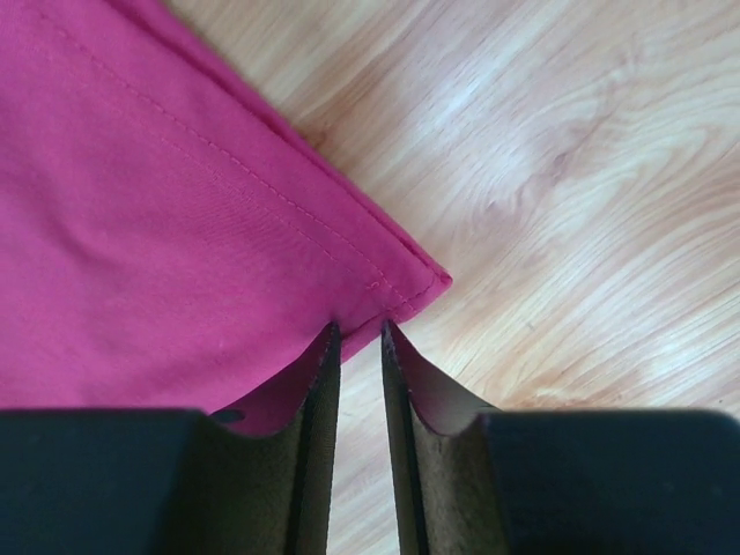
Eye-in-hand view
Q1. I need to know: is the spot at pixel (461, 88) over 6 centimetres from the camera? Write 1 for yes and 0 for no.
A1. 1

Q2. How much further from the camera does the spot at pixel (694, 254) appear to be than the spot at pixel (232, 422), in cm?
A2. It's 7.1 centimetres farther away.

Q3. distance camera the spot at pixel (89, 303)
(in cm)
A3. 14.3 centimetres or so.

Q4. What distance separates the spot at pixel (571, 73) from the camera, in cm?
A4. Close to 11.4 centimetres.

